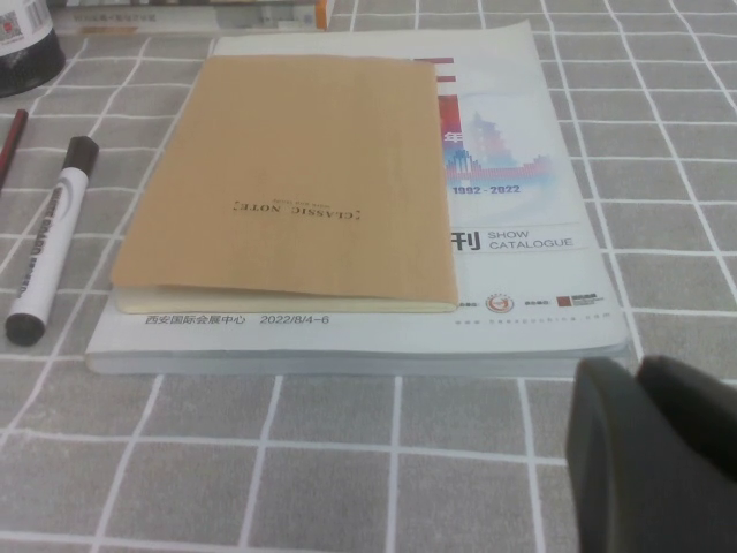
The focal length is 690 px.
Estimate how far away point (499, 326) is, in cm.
28.4
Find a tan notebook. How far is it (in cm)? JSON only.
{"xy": [295, 196], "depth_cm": 33.1}
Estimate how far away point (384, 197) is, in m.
0.33
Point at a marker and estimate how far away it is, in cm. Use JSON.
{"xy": [27, 319], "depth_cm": 29.6}
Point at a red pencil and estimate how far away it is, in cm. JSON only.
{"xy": [21, 115], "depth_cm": 43.7}
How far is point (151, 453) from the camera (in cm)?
25.8
